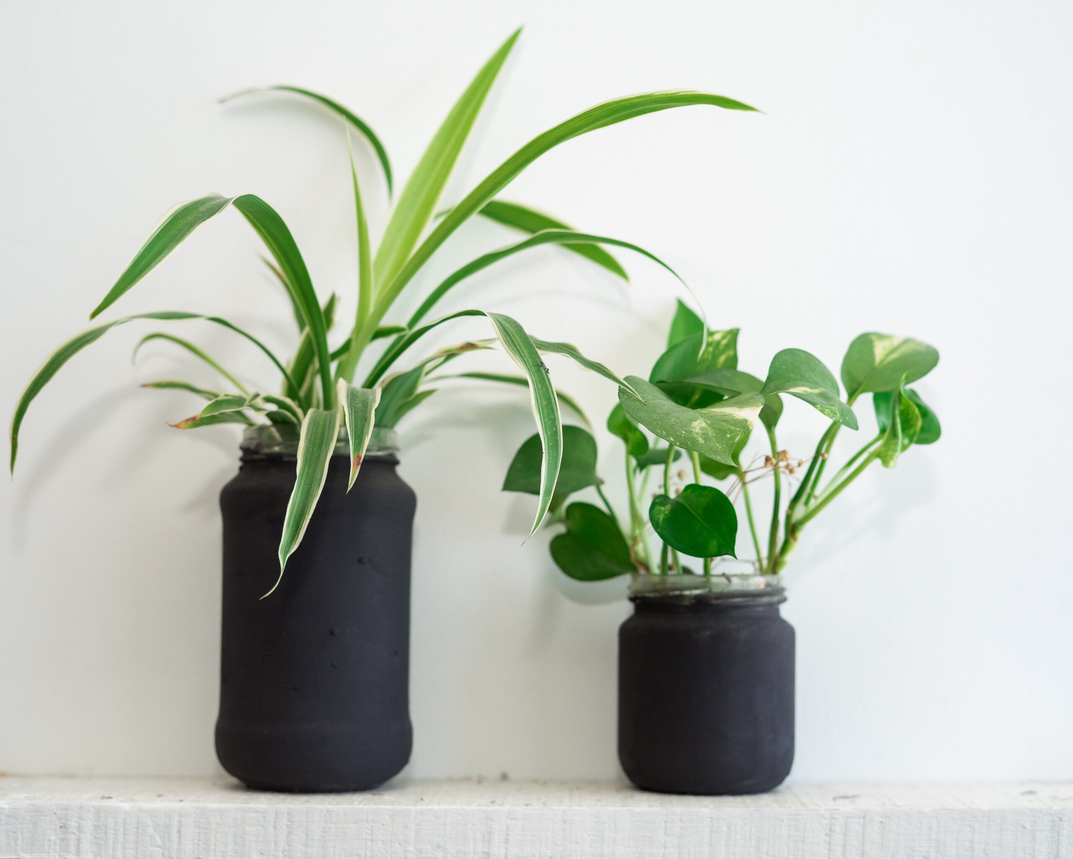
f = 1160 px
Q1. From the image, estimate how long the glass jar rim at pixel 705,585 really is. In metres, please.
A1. 0.062m.

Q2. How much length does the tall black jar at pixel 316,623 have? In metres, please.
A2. 0.139m.

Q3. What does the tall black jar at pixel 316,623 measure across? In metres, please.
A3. 0.072m.

